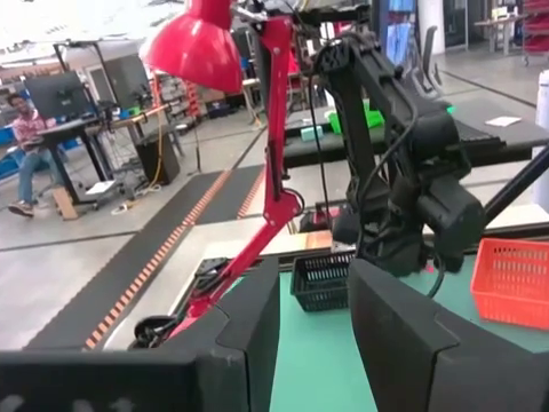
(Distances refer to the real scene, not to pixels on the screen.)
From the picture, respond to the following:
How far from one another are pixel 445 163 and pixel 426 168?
0.085 ft

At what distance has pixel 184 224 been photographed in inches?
127.40

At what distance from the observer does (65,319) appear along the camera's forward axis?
2.323 metres

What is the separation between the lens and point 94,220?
12.591ft

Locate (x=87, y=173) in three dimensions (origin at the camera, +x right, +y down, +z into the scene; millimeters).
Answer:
(-2364, -411, 4707)

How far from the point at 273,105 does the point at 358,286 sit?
400 millimetres

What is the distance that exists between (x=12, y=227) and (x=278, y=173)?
4760 millimetres

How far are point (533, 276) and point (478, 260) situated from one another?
0.094 meters

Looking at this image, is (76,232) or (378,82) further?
(76,232)

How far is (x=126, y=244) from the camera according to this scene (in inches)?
123.61

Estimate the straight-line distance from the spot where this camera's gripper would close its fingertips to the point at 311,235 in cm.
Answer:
76.7

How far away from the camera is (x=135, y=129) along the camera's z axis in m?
4.604

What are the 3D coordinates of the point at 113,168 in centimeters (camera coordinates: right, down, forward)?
(-200.6, -46.3, 465.1)

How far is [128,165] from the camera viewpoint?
4.755 m

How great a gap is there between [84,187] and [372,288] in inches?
193.76

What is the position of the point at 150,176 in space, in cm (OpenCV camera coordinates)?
(-149.8, -35.1, 449.9)

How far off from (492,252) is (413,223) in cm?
25.0

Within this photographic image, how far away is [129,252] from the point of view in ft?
9.815

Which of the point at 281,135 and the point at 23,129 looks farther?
the point at 23,129

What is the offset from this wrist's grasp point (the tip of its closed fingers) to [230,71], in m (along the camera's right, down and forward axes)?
(-0.062, -0.171, 0.309)

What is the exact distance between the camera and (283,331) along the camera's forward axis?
1.980 ft

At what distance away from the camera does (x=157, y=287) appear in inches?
95.77

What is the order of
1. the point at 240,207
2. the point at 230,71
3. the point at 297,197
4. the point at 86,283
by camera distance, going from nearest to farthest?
the point at 230,71 < the point at 297,197 < the point at 86,283 < the point at 240,207

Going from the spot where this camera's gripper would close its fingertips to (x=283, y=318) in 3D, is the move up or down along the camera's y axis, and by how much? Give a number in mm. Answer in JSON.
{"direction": "down", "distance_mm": 172}

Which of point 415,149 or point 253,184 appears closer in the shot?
point 415,149

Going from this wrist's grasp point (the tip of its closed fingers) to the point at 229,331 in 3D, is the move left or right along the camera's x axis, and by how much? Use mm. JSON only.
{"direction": "left", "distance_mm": 20}

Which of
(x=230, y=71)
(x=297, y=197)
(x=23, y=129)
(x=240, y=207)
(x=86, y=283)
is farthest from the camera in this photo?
(x=23, y=129)
